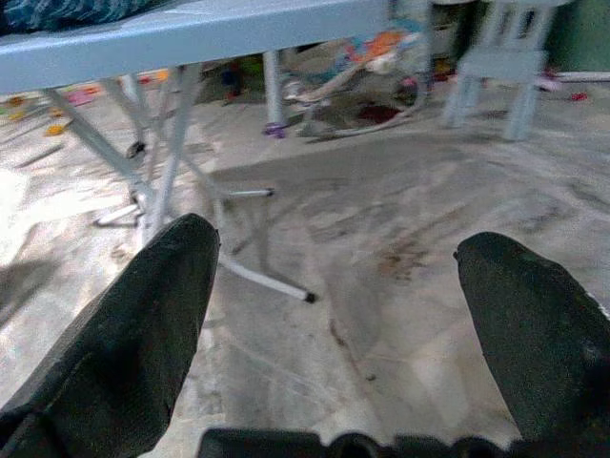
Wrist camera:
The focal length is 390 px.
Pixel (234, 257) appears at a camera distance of 1119 millimetres.
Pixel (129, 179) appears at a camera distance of 751 millimetres.
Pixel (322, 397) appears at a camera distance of 825 millimetres.
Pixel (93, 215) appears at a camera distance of 1291 millimetres.
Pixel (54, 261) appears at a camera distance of 1145 millimetres.
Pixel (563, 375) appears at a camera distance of 66 millimetres.
